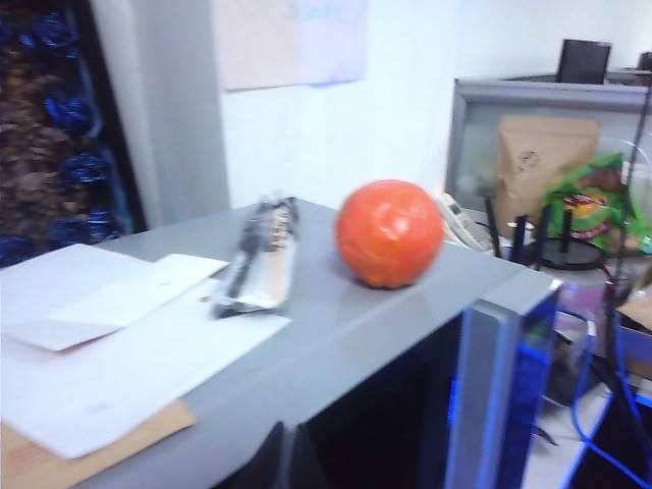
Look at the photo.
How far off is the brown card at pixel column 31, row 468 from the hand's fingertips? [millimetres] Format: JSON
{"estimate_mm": 145}
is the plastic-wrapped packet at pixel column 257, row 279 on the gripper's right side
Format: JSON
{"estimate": false}
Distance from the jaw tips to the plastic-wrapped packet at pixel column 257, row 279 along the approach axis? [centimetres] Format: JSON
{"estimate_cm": 20.2}
